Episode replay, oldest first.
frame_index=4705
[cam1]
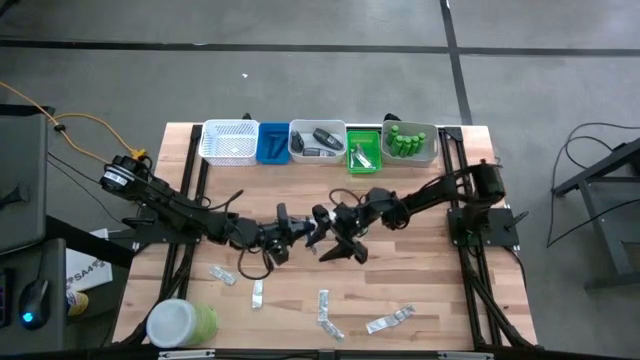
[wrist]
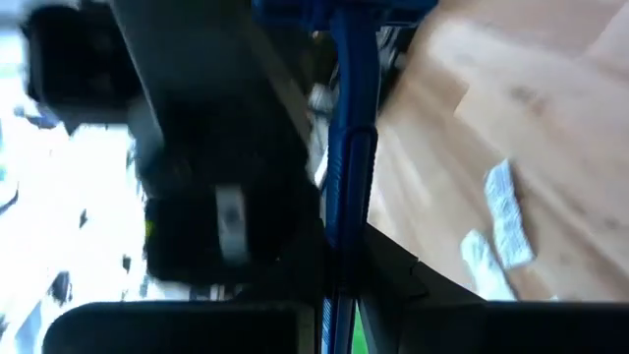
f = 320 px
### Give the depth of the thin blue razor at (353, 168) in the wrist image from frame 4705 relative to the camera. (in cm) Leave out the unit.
7.4

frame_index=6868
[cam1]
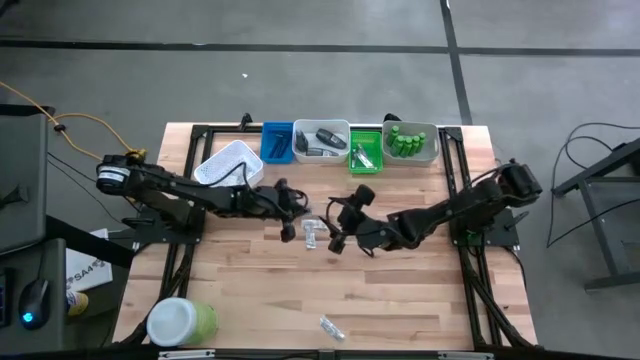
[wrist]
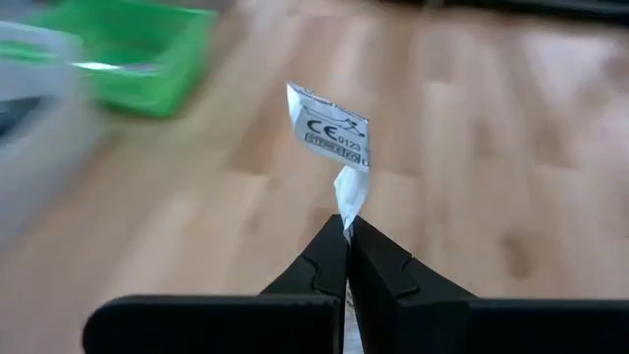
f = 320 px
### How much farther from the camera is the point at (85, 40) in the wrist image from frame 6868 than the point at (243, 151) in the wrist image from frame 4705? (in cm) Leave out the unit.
22.8

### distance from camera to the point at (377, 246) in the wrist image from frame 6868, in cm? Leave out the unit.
8.1

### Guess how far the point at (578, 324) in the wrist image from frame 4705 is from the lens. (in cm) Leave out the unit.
3.5

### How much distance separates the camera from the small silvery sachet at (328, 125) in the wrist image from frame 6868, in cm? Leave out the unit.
8.2

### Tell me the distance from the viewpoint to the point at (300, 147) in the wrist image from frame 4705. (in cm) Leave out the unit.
11.9

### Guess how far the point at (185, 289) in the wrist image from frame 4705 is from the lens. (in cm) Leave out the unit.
11.8

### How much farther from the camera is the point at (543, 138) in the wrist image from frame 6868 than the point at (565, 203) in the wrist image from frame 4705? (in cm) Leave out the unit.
8.9

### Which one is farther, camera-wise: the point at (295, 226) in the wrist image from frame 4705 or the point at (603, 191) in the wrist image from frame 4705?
point at (603, 191) in the wrist image from frame 4705

